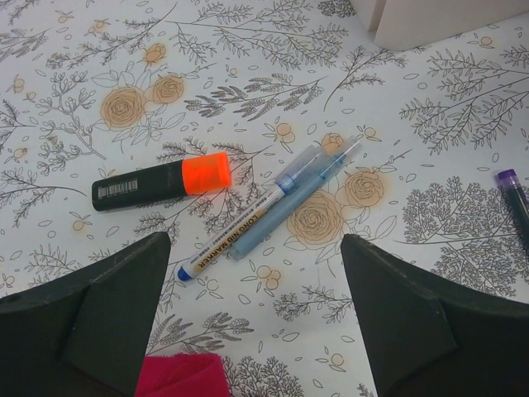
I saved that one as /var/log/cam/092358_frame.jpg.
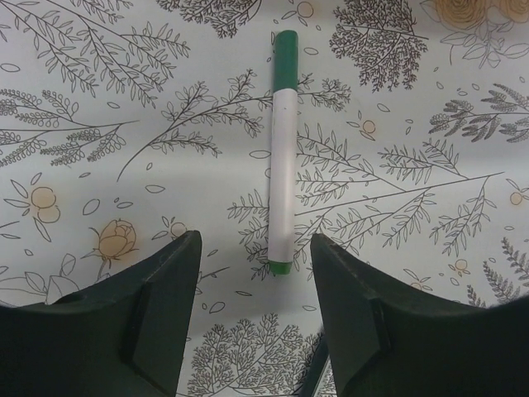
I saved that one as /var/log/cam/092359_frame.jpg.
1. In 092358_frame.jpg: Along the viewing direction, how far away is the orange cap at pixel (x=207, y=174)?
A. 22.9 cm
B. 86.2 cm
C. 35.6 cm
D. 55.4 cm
A.
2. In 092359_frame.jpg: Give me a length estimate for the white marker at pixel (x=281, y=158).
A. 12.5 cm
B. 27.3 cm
A.
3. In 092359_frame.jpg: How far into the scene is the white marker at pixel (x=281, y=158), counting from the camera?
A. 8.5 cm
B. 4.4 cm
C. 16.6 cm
C.
